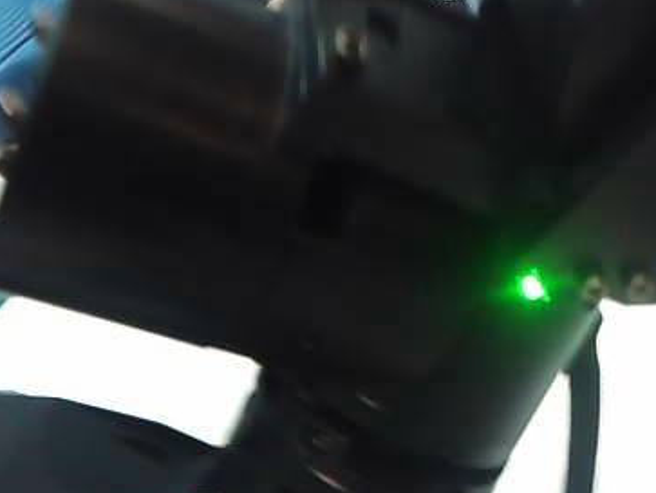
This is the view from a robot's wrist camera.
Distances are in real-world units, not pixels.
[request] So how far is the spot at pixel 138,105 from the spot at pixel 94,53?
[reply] Roughly 0.4 inches.
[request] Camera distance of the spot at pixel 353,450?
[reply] Looks like 6.0 inches.
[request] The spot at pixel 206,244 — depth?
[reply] Somewhere near 4.6 inches.
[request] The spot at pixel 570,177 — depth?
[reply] That's 4.5 inches.
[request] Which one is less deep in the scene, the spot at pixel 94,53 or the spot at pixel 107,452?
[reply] The spot at pixel 94,53 is the nearer one.
